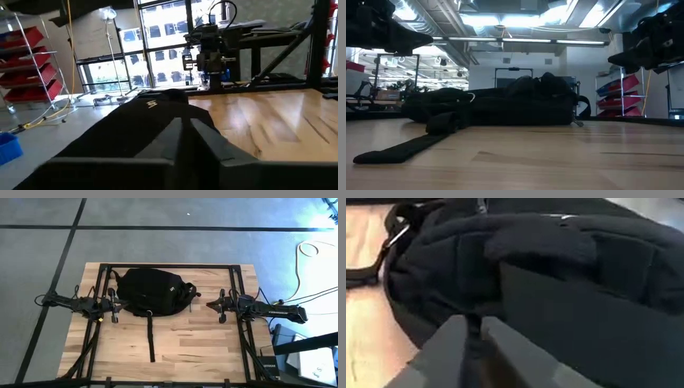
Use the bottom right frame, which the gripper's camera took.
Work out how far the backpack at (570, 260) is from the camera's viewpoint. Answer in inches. Approximately 9.2 in
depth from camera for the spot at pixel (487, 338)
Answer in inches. Approximately 3.7 in
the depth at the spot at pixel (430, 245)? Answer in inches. Approximately 11.3 in
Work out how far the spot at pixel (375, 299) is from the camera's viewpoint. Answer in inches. Approximately 15.7 in
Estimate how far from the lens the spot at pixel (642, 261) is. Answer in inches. Approximately 9.5 in
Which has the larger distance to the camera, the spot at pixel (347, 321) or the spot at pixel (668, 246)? The spot at pixel (347, 321)
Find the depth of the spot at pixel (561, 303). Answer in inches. Approximately 8.9 in
